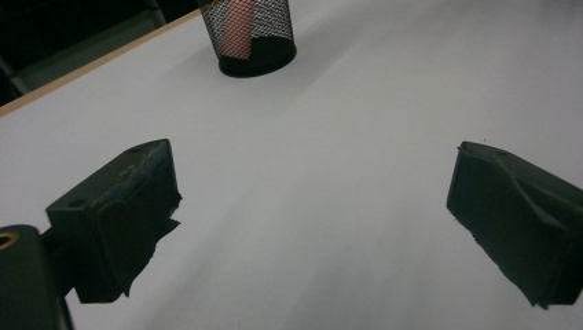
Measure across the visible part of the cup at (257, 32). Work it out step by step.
True span ≈ 7.6 cm
Edge pixels: (213, 41), (291, 27)
Apparent span = √((291 − 213)² + (41 − 27)²) = 79 px
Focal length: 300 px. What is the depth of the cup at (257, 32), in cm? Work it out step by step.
Depth = focal length × true span ÷ apparent span = 300 × 7.6 ÷ 79 = 28.9 cm
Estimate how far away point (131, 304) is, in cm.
14.3
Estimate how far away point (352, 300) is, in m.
0.128
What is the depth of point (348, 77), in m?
0.261
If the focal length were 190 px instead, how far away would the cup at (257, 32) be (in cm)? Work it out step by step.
Depth = focal length × true span ÷ apparent span = 190 × 7.6 ÷ 79 = 18.3 cm
